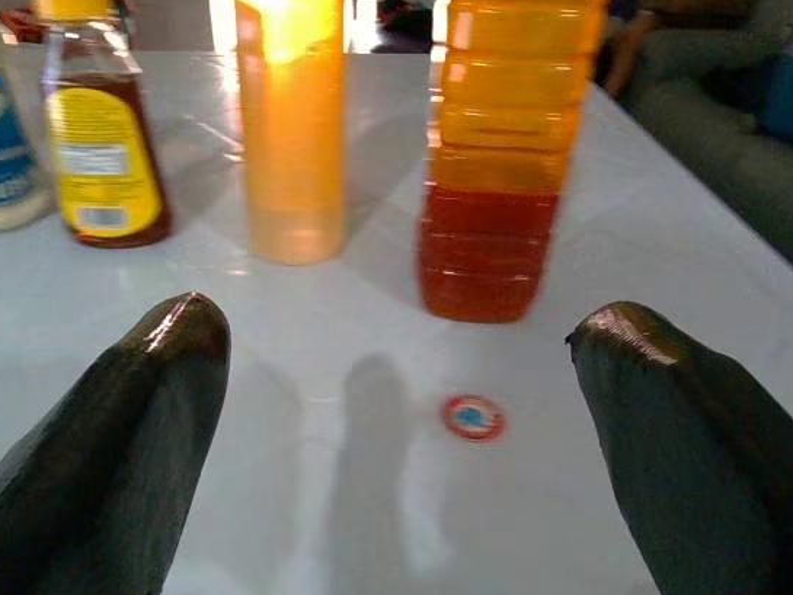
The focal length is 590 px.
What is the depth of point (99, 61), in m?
0.265
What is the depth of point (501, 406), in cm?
21.1
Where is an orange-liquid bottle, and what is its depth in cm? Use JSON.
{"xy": [512, 124], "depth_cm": 22.0}
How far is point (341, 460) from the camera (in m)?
0.190
